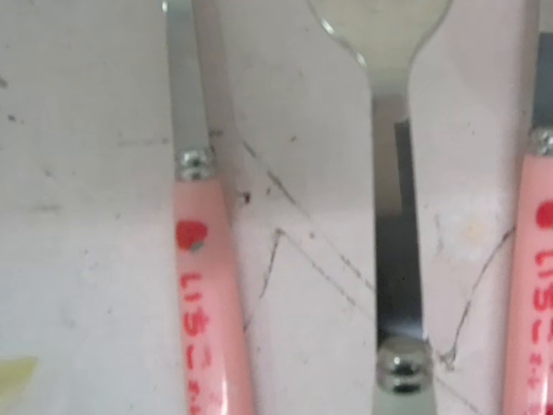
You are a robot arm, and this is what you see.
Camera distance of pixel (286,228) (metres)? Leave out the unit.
0.139
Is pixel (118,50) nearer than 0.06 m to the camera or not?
Nope
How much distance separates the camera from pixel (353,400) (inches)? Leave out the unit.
5.9
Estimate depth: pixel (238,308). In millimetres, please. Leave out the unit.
137
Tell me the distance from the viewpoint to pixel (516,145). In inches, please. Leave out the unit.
4.9
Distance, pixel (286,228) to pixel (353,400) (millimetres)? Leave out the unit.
48
